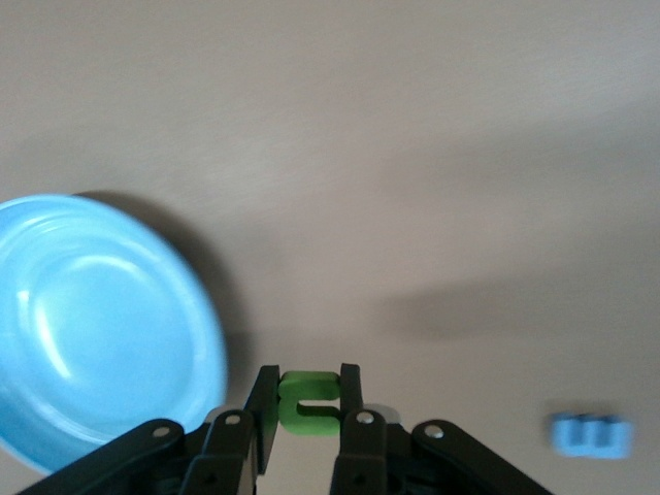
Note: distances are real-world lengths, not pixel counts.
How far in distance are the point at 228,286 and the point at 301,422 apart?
12.4 centimetres

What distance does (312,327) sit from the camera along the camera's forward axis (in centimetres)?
24.7

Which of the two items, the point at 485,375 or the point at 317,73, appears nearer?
the point at 317,73

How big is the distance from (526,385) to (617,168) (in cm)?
12.9

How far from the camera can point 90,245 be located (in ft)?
0.834

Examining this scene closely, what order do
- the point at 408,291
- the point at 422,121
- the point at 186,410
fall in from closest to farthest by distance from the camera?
1. the point at 422,121
2. the point at 408,291
3. the point at 186,410

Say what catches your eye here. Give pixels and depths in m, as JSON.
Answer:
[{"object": "blue plate", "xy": [99, 330], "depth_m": 0.267}]

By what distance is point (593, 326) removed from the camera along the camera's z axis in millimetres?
222

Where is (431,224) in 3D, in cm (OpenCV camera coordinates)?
(5.5, -1.5, 22.4)

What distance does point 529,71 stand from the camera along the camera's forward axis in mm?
200

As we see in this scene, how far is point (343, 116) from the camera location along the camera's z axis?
21.9cm

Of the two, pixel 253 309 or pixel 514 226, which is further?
pixel 253 309

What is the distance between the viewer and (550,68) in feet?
0.652

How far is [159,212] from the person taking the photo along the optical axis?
24.7 cm

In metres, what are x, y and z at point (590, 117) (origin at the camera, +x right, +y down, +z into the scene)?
(0.130, -0.068, 0.200)

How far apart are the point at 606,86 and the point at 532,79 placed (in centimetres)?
3.5

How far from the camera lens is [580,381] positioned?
22.9 centimetres

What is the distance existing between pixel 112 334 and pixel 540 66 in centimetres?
30.0
